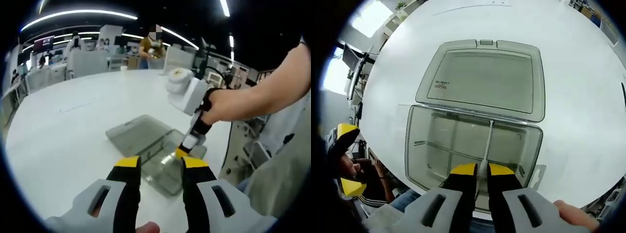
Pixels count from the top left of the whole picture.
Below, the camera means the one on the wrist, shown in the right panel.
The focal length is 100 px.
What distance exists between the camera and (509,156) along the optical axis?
13.2 cm

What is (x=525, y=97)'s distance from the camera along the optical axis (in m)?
0.12

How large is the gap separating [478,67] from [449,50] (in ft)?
0.23

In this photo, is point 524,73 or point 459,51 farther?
point 459,51

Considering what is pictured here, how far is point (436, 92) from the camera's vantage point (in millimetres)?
133

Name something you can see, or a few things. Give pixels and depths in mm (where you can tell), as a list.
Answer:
- flat lid [483, 80]: 130 mm
- thin clear divider [486, 146]
- white table [587, 97]
- open clear box [412, 146]

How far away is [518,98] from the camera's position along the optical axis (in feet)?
0.39

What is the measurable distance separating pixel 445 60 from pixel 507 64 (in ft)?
0.33

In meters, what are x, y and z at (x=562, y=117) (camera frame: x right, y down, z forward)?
(0.133, -0.002, 0.120)

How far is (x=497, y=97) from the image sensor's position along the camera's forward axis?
0.12 meters

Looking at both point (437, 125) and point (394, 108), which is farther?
point (394, 108)

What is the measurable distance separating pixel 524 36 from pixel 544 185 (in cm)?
28.4

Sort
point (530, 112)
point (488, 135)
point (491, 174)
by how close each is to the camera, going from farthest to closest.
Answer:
1. point (488, 135)
2. point (530, 112)
3. point (491, 174)

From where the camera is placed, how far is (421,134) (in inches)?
5.69

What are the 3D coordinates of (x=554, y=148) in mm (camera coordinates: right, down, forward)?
(116, 46, 119)

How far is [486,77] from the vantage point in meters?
0.13

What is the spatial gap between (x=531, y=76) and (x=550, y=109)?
5.7 cm

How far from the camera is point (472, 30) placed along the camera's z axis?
6.57 inches
